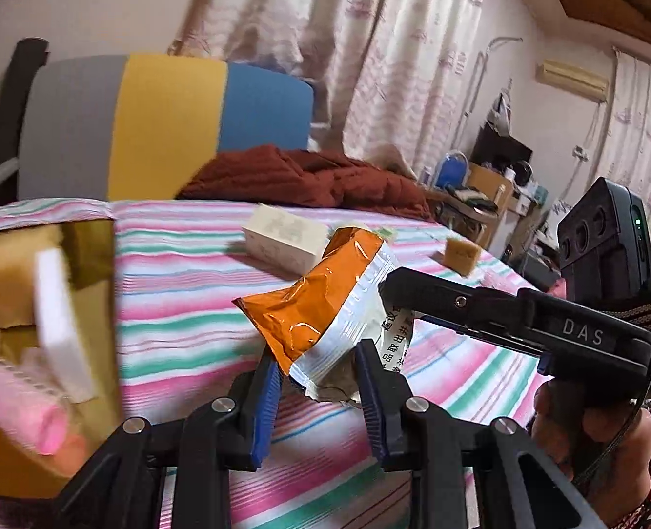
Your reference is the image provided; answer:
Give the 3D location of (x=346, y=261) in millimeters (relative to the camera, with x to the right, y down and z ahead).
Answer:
(10, -1, 143)

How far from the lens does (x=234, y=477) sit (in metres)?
0.135

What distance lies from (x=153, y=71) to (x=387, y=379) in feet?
3.638

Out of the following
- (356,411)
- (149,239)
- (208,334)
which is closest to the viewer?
(356,411)

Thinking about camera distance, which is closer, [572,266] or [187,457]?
[187,457]

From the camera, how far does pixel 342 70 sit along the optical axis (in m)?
1.137

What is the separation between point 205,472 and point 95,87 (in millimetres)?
1115

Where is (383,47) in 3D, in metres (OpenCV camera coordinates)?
(0.277, -1.020, 1.121)

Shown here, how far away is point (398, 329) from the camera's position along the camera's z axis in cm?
14.2

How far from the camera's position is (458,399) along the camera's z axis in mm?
240

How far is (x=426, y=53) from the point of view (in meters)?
1.224

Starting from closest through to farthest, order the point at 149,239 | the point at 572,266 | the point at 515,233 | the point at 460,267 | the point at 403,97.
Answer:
the point at 572,266 → the point at 149,239 → the point at 460,267 → the point at 403,97 → the point at 515,233

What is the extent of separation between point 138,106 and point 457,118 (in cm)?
202.4

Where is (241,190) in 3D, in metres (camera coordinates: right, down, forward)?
(-0.163, -0.145, 0.558)

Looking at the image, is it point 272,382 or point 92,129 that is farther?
point 92,129

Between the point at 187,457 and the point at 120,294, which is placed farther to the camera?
the point at 120,294

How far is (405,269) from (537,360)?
1.151 ft

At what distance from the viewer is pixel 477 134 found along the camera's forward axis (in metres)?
2.112

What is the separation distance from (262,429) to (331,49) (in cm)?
132.7

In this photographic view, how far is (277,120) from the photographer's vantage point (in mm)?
1035

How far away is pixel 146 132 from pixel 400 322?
39.36 inches

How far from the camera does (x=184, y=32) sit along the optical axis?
0.837m

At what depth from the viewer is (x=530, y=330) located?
0.285 feet
